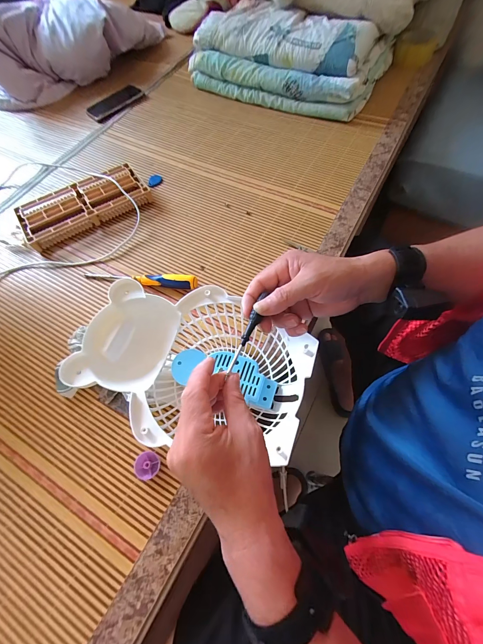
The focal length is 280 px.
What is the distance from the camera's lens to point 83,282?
22.03 inches

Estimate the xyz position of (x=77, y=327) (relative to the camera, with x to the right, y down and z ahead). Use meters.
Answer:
(-0.294, 0.011, 0.516)

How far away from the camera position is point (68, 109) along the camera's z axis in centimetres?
86.7

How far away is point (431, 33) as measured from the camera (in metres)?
0.78

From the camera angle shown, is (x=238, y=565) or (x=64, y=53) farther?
(x=64, y=53)

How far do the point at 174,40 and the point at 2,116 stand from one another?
2.032 feet

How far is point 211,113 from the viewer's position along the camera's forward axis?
0.79 m

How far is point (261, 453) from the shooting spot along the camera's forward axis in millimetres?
243

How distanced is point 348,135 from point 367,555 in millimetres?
839

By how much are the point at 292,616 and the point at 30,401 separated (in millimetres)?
457

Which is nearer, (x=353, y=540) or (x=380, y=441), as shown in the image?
(x=380, y=441)

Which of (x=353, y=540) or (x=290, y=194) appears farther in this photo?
(x=290, y=194)

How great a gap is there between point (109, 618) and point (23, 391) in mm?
335

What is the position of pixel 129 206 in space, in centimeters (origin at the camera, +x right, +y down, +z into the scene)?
(-24.4, -25.1, 62.7)

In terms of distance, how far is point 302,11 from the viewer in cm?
74.7

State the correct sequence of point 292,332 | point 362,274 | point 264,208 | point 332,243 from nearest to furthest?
point 362,274 → point 292,332 → point 332,243 → point 264,208

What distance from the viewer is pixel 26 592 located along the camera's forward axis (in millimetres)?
356

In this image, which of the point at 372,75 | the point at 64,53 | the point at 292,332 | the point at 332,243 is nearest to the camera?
the point at 292,332

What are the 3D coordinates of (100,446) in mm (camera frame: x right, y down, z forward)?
(-208, 185, 426)

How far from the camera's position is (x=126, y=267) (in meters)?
0.57

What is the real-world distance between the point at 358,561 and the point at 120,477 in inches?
13.25

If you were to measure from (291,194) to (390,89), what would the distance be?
0.50 m

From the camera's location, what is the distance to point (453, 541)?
0.649 ft
